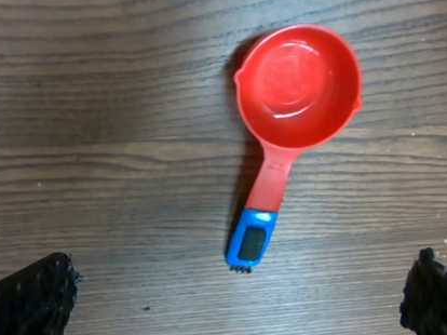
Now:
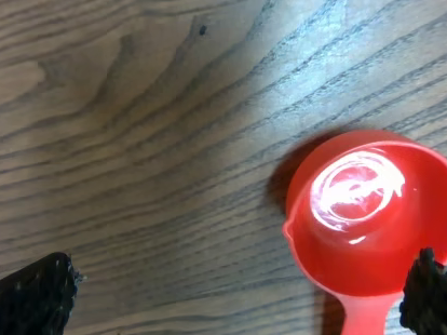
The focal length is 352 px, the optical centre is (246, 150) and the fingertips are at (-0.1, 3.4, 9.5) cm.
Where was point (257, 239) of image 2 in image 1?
[208, 102]
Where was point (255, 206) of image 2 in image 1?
[213, 75]
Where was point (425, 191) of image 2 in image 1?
[336, 74]
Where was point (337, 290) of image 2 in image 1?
[262, 137]
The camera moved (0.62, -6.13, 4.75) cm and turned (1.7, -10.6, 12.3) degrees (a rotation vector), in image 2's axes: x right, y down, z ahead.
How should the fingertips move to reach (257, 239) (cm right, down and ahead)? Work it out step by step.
In image 1: (208, 102)
Lens distortion: small
Corrected for the turn = (208, 102) rotated by (-1.7, 10.6, -12.3) degrees = (265, 115)
Parallax in y = 115 − 239 = -124 px
Pixels from centre = 115 − 150 = -35 px
Depth = (focal length × move down − pixels from centre × move ahead) ÷ parallax = (352 × (-6.13) − (-35) × 4.75) ÷ (-124) = (-2157.76 − (-166.25)) ÷ (-124) = -1991.51 ÷ (-124) = 16.1 cm
Right of the camera = (x − centre x) × depth ÷ focal length = (257 − 246) × 16.1 ÷ 352 = 0.5 cm
Down from the camera = (y − centre y) × depth ÷ focal length = (239 − 150) × 16.1 ÷ 352 = 4.1 cm
Offset = (right, down, depth) − fingertips = (0.5, 4.1, 16.1) − (-0.1, 3.4, 9.5) = (0.6, 0.7, 6.6) cm
Would the fingertips close on that exact spot? no
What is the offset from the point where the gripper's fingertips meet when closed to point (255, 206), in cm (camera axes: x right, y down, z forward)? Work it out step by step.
In image 1: (213, 75)
Lens distortion: small
Corrected for the turn = (213, 75) rotated by (-1.7, 10.6, -12.3) degrees = (264, 88)
Parallax in y = 88 − 206 = -118 px
Pixels from centre = 88 − 150 = -62 px
Depth = (focal length × move down − pixels from centre × move ahead) ÷ parallax = (352 × (-6.13) − (-62) × 4.75) ÷ (-118) = (-2157.76 − (-294.5)) ÷ (-118) = -1863.26 ÷ (-118) = 15.8 cm
Right of the camera = (x − centre x) × depth ÷ focal length = (255 − 246) × 15.8 ÷ 352 = 0.4 cm
Down from the camera = (y − centre y) × depth ÷ focal length = (206 − 150) × 15.8 ÷ 352 = 2.5 cm
Offset = (right, down, depth) − fingertips = (0.4, 2.5, 15.8) − (-0.1, 3.4, 9.5) = (0.5, -0.9, 6.3) cm
Would the fingertips close on that exact spot? no
